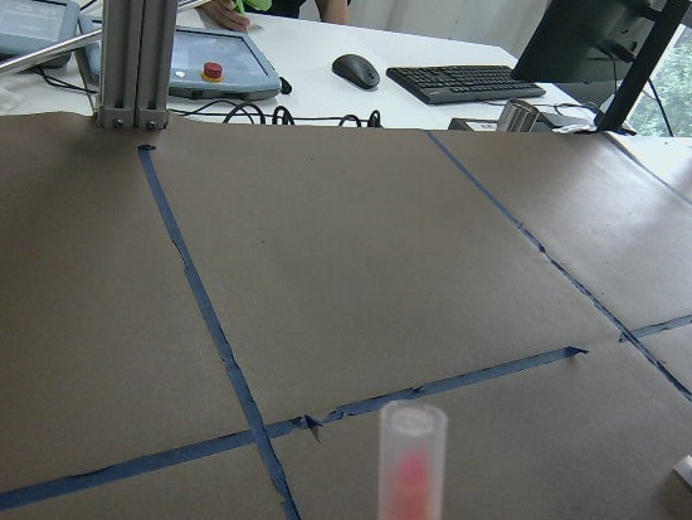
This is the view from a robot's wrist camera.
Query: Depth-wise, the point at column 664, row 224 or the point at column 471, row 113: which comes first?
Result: the point at column 664, row 224
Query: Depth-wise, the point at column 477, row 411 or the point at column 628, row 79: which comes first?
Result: the point at column 477, row 411
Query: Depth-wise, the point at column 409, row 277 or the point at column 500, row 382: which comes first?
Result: the point at column 500, row 382
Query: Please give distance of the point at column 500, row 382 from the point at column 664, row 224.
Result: 19.1 in
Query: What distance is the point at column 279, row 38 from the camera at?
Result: 48.7 in
